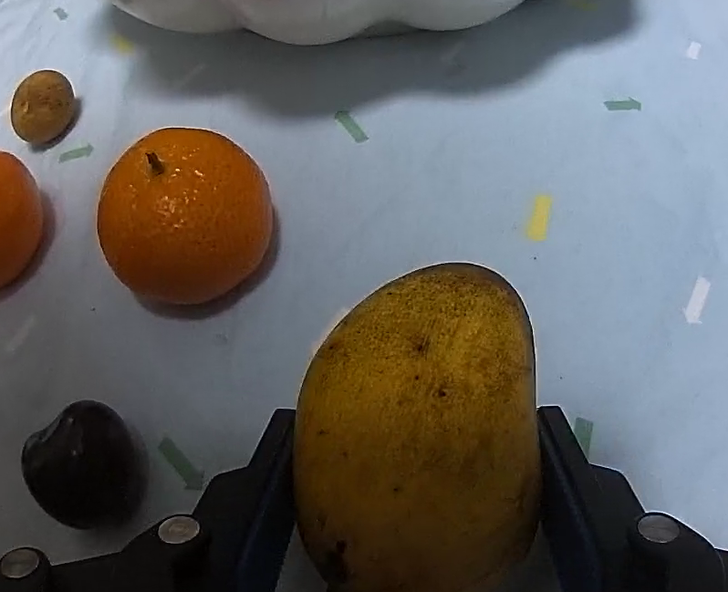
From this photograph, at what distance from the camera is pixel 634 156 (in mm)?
156

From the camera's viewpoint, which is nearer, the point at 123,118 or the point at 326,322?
the point at 326,322

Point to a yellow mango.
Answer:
(418,457)

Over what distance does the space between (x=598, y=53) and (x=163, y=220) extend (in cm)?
15.9

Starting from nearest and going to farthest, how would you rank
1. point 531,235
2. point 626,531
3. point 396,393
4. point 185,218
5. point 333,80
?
point 626,531 → point 396,393 → point 185,218 → point 531,235 → point 333,80

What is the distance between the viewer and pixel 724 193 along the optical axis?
0.477 ft

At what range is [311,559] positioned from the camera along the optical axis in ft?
0.308

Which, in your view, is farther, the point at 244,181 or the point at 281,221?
the point at 281,221

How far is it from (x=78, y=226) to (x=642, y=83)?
0.651 ft

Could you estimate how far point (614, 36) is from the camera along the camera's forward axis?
0.601 ft

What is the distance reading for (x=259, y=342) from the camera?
14.1 centimetres

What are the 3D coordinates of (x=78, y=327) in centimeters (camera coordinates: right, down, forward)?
(-8.3, 1.0, 14.9)

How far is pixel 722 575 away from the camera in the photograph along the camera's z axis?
0.059 meters

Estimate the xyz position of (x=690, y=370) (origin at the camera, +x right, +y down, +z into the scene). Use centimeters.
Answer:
(8.1, 2.0, 12.3)

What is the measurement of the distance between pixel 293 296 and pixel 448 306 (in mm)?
50

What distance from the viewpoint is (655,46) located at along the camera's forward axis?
0.179 meters

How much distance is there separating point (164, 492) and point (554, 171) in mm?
138

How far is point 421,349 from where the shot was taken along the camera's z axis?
10.3 centimetres
